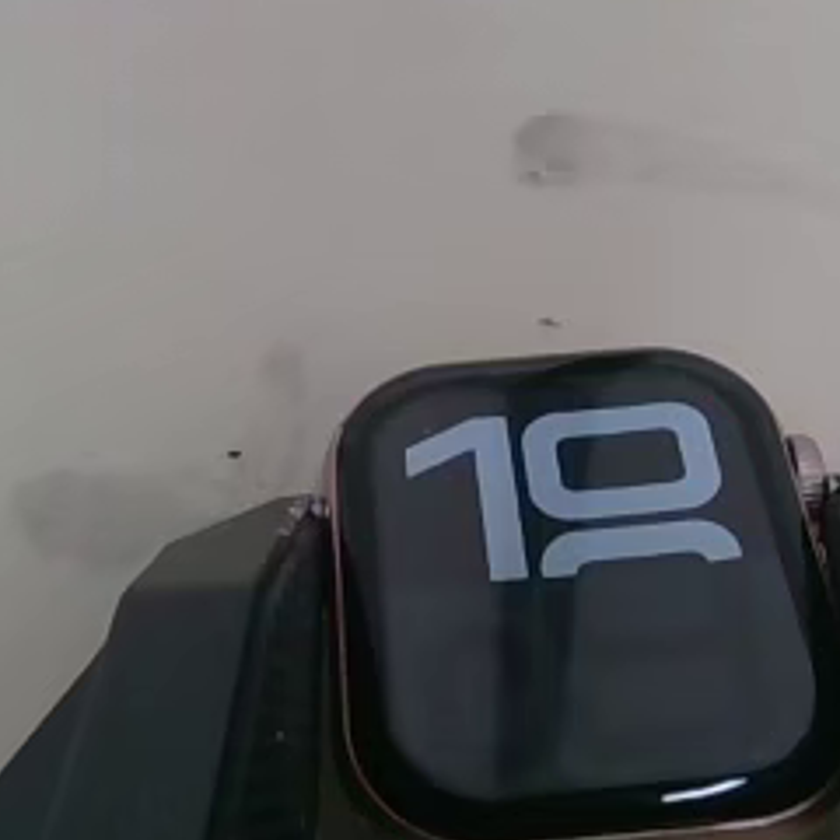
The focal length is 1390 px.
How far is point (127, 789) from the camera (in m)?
0.06
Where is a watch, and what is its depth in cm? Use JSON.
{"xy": [593, 684], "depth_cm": 9.0}
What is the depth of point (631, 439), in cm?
10.0
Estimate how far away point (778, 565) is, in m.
0.09
